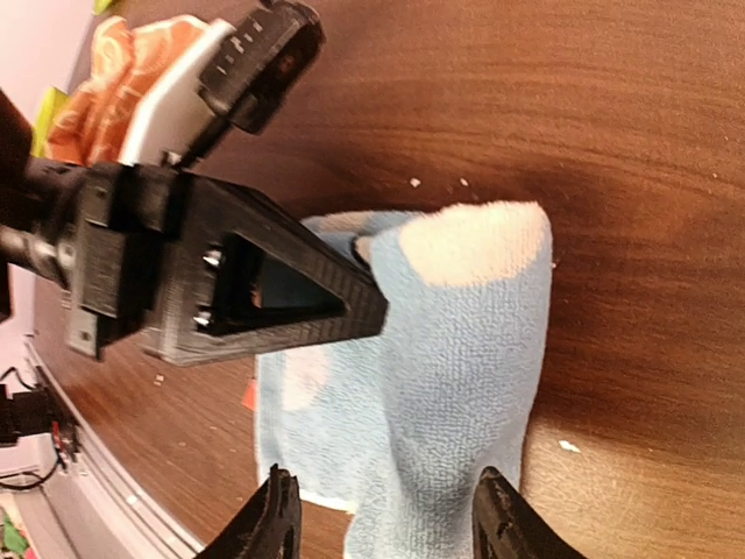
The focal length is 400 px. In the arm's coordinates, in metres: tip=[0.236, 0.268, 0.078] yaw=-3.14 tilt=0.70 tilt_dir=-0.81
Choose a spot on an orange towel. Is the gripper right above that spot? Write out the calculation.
Orange towel: pixel (128, 58)
Going straight down, the gripper lands at: (416, 464)
Error right in the image ≈ -0.318 m
Error up in the image ≈ 0.299 m
Image right, in the arm's axes = (cos(yaw), sin(yaw)) = (cos(-3.14), sin(-3.14)) = (-1.000, -0.002)
Image up, in the arm's axes = (-sin(yaw), cos(yaw)) = (0.002, -1.000)
Move = error right × image right + error up × image up = -0.318 × (-1.000, -0.002) + 0.299 × (0.002, -1.000) = (0.319, -0.298) m
Target = tip + move = (0.236, 0.268) + (0.319, -0.298) = (0.555, -0.030) m
Length of the move = √(0.319² + (-0.298)²) = 0.437 m
Lined up (within 0.02 m)? 0.437 ≥ 0.02, so no
